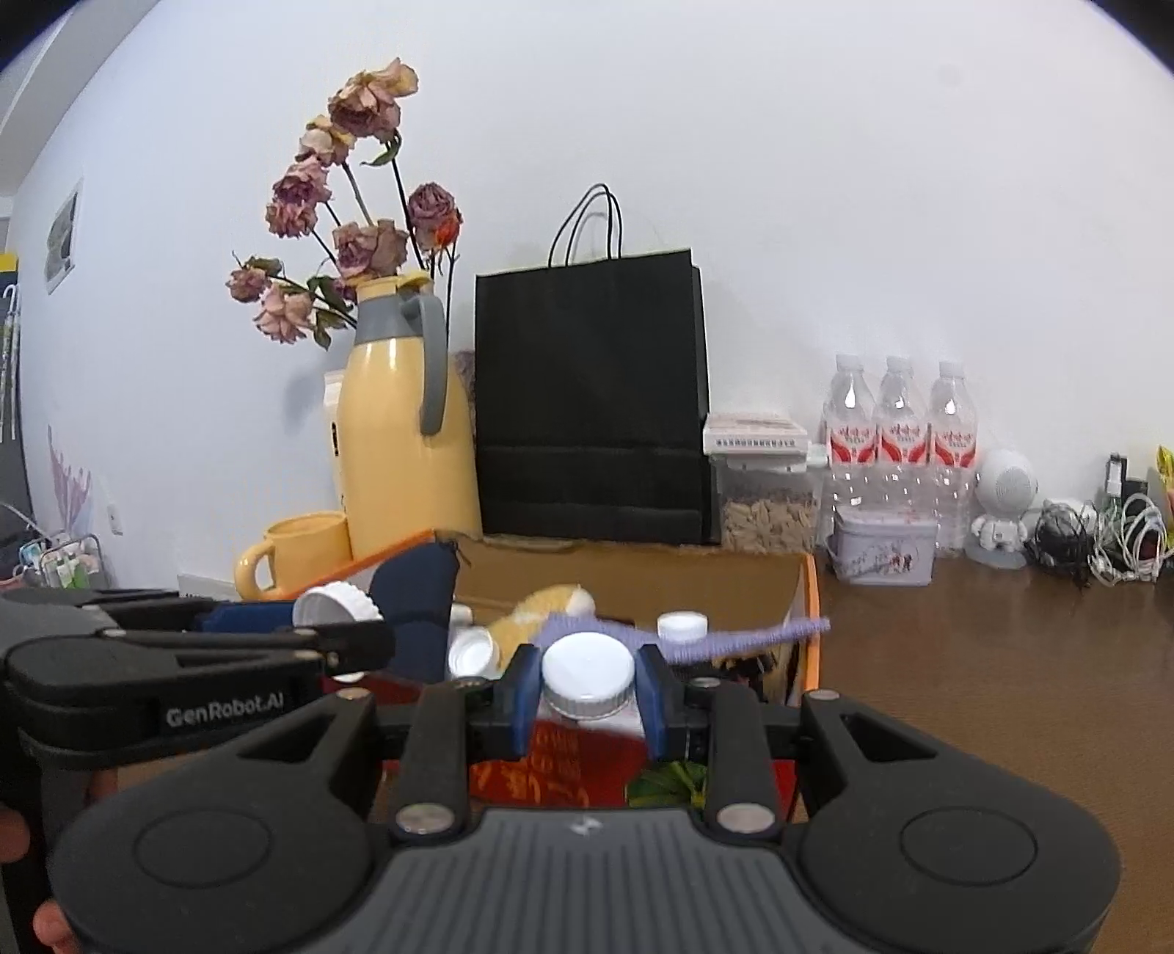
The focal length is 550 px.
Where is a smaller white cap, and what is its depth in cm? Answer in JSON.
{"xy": [588, 665], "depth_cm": 13.2}
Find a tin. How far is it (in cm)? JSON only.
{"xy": [885, 547], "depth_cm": 47.7}
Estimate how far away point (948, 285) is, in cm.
49.5
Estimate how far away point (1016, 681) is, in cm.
29.3
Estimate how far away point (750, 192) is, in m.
0.538
